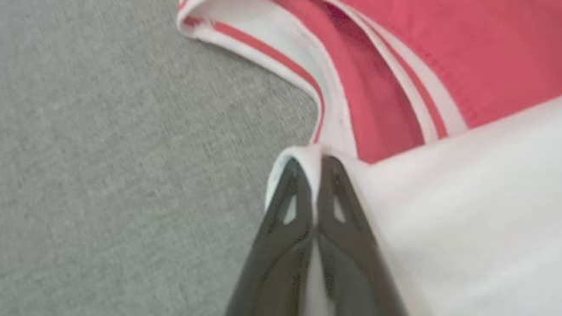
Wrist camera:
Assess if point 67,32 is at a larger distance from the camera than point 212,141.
Yes.
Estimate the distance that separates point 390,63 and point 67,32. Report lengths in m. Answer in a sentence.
I get 0.134 meters.
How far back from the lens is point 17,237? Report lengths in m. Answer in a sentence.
Its depth is about 0.155 meters.
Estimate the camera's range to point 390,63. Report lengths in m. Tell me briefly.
Close to 0.128 meters.
